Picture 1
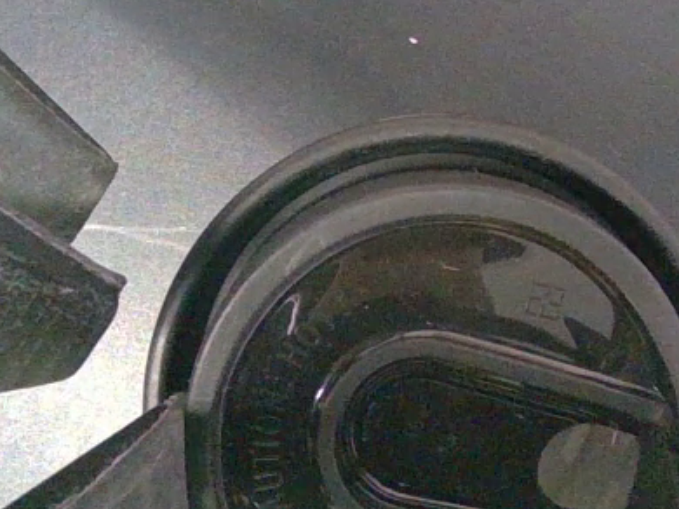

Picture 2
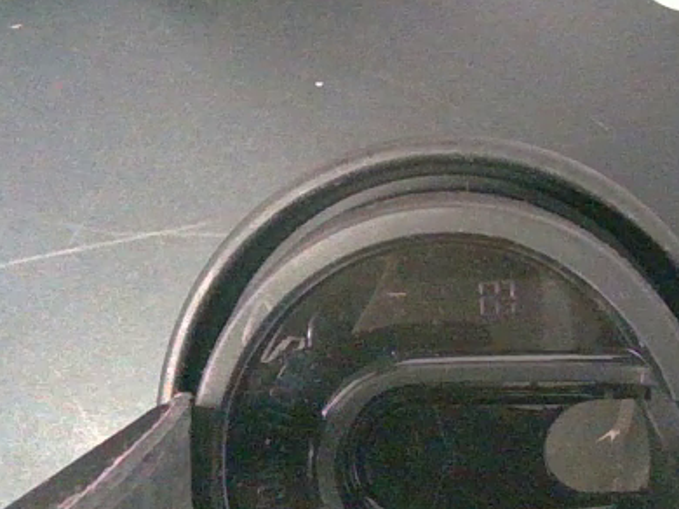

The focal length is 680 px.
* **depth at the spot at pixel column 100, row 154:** 34 centimeters.
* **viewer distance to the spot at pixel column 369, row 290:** 10 centimeters.
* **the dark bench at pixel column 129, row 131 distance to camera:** 34 centimeters.
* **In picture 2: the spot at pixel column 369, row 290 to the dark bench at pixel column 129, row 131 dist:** 28 centimeters.
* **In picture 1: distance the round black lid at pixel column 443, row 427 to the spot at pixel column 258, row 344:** 3 centimeters.
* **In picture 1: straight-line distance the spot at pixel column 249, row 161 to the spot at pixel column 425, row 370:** 12 centimeters.
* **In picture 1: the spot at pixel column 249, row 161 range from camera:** 20 centimeters.
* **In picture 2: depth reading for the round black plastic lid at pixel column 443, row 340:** 10 centimeters.
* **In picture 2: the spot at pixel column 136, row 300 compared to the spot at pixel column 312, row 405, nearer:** The spot at pixel column 312, row 405.
